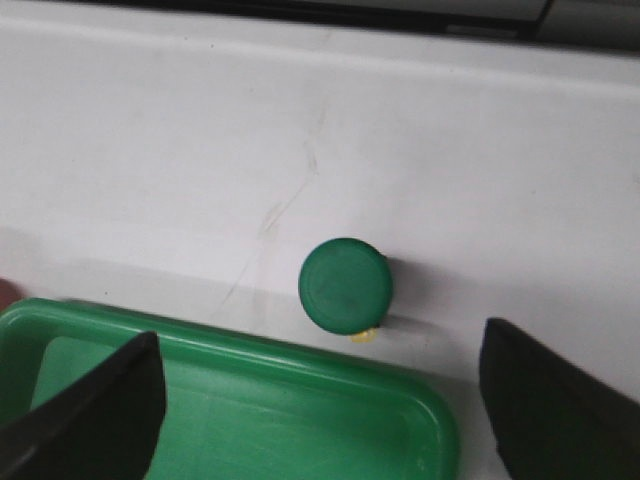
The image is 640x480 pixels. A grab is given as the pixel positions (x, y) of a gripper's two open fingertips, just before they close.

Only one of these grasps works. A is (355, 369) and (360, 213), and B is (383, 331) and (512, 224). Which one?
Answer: A

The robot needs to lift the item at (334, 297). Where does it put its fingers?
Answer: [[307, 341], [390, 236]]

